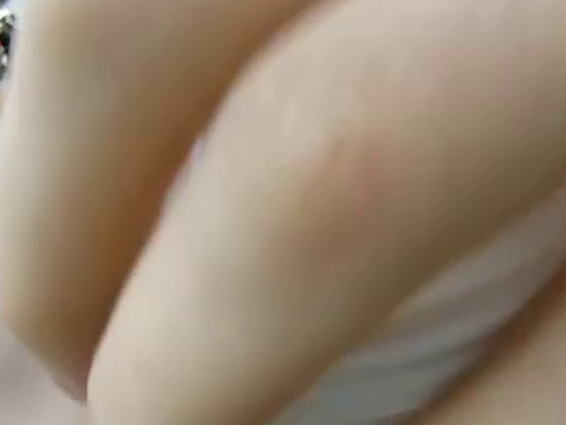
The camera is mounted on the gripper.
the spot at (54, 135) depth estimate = 5.7 centimeters
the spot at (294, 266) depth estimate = 4.9 centimeters
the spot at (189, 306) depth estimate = 5.3 centimeters
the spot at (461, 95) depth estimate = 4.5 centimeters
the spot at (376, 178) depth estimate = 4.6 centimeters
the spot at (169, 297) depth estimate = 5.4 centimeters
